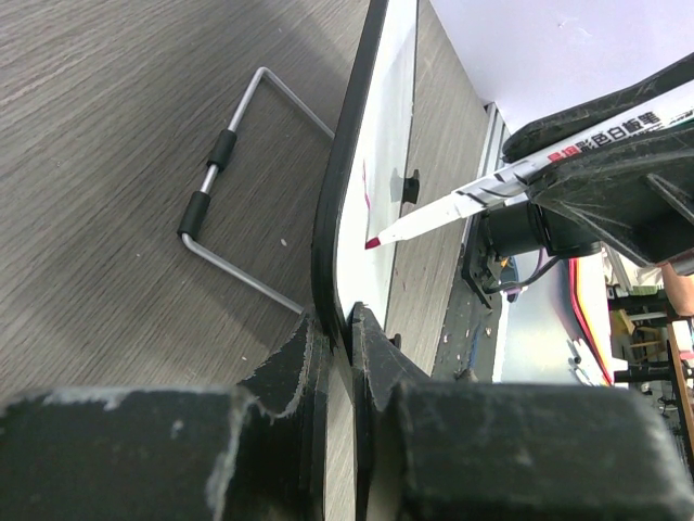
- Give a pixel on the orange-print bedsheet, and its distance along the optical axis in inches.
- The camera can't see the orange-print bedsheet from here.
- Distance from camera to the pink-tipped marker @ column 455, row 206: does it exceed 10 in?
- No.
